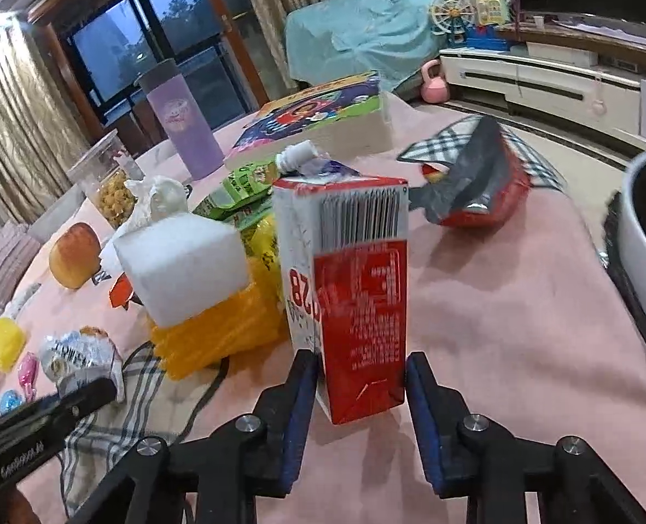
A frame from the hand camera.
**Question:** How far back from the lens is point column 448, row 29?
**Answer:** approx. 141.6 centimeters

**Question:** Looking at this photo, what's the depth of point column 436, row 37?
**Answer:** approx. 148.4 centimeters

**Question:** Report the depth value at point column 454, row 419.
**Answer:** approx. 7.6 centimeters

**Question:** Seen from the camera, which is farther off, point column 293, row 268 or point column 551, row 214?
**Answer:** point column 551, row 214

**Question:** Does point column 249, row 33 lie farther from the camera than point column 320, row 390? Reply YES or NO.
**Answer:** YES

**Question:** Measure the straight-line distance from point column 249, row 33 to point column 448, row 29.
**Answer:** approx. 159.3 centimeters

**Question:** I'm wondering how far point column 454, row 419 is from point column 436, row 37.
**Answer:** approx. 199.2 centimeters

**Question:** Length of the straight line joining point column 551, row 214 and point column 293, row 268?
**Answer:** approx. 16.3 centimeters

